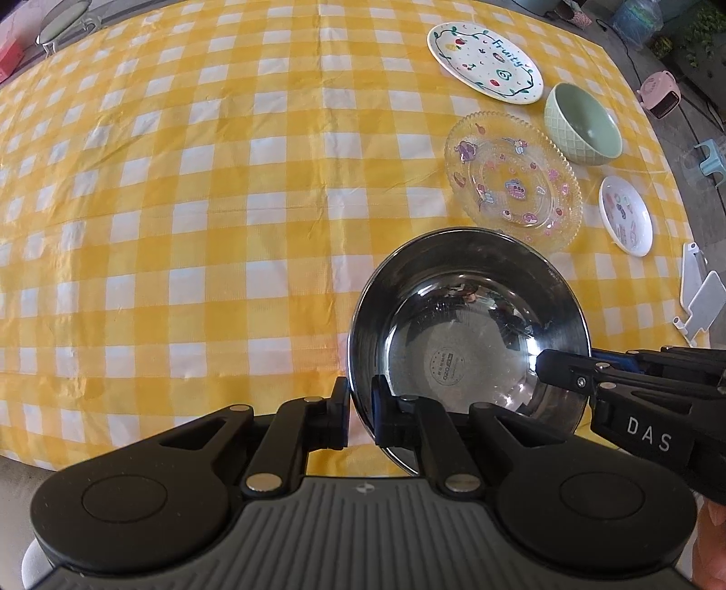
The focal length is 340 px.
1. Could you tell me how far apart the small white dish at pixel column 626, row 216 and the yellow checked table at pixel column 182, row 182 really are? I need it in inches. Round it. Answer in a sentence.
Between the small white dish at pixel column 626, row 216 and the yellow checked table at pixel column 182, row 182, the distance is 18 in.
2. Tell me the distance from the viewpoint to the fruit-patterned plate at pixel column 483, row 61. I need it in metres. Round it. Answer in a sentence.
The distance between the lens and the fruit-patterned plate at pixel column 483, row 61 is 0.30 m.
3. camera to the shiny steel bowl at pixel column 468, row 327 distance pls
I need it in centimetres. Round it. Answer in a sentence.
Measured from the camera, the shiny steel bowl at pixel column 468, row 327 is 19 cm away.
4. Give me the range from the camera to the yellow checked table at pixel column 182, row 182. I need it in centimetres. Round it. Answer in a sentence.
The yellow checked table at pixel column 182, row 182 has a depth from the camera of 24 cm.
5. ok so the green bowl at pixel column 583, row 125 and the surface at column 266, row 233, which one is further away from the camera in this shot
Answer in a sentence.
Comparing the green bowl at pixel column 583, row 125 with the surface at column 266, row 233, the object at greater depth is the green bowl at pixel column 583, row 125.
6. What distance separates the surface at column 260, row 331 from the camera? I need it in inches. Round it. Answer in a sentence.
The surface at column 260, row 331 has a depth from the camera of 9 in.
